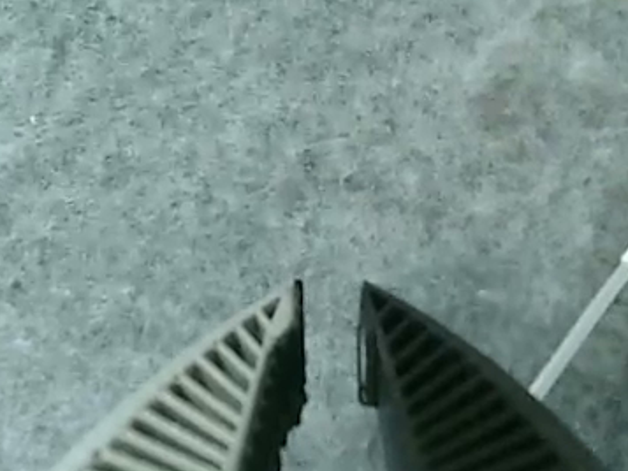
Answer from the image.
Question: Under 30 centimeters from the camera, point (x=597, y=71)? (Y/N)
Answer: Y

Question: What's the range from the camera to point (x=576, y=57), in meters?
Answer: Point (x=576, y=57) sits about 0.165 meters away.

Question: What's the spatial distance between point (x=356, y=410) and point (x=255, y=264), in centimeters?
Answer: Estimated: 3.6 centimeters.

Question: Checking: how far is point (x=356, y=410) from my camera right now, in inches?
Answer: About 6.1 inches from the camera.

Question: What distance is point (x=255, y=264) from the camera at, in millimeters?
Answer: Somewhere near 165 millimeters.

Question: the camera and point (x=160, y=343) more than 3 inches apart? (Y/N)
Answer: Y

